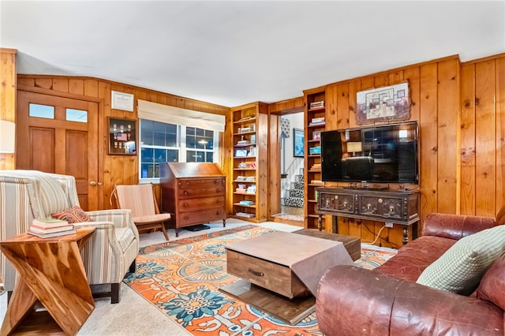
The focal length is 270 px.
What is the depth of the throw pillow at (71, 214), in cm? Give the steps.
Endpoints: (51, 217), (86, 213)
True span ≈ 30.0 cm
Span in the image = √((86 - 51)² + (217 - 213)²) = 35 px
Depth = focal length · true span / span in the image = 270 · 30.0 / 35 = 231.4 cm
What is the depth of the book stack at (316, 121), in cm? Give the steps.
Endpoints: (309, 123), (325, 121)
True span ≈ 26.2 cm
Span in the image = √((325 - 309)² + (123 - 121)²) = 16 px
Depth = focal length · true span / span in the image = 270 · 26.2 / 16 = 442.1 cm
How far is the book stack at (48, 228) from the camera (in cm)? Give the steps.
Endpoints: (27, 232), (74, 227)
True span ≈ 30.6 cm
Span in the image = √((74 - 27)² + (232 - 227)²) = 47 px
Depth = focal length · true span / span in the image = 270 · 30.6 / 47 = 175.8 cm
